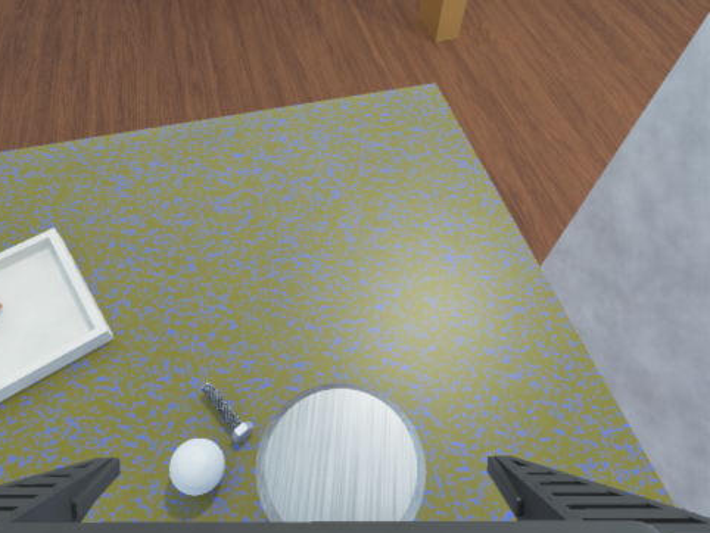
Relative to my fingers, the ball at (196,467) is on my left.
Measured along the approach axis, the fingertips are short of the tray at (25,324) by 21 centimeters.
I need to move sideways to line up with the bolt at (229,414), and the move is 6 centimeters left.
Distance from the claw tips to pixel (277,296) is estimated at 24 centimeters.
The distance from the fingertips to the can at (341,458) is 6 centimeters.
